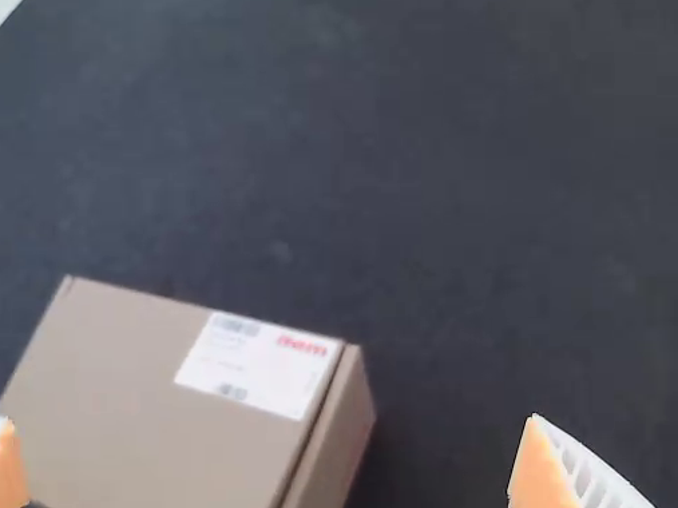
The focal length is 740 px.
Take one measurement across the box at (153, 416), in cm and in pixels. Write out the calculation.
Physical size ~ 19.4 cm
Edges: (18, 365), (349, 492)
Size in pixels = sqrt((349 - 18)**2 + (492 - 365)**2) = 355 px
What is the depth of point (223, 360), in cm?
35.7
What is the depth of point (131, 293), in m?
0.394
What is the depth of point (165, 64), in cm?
65.1
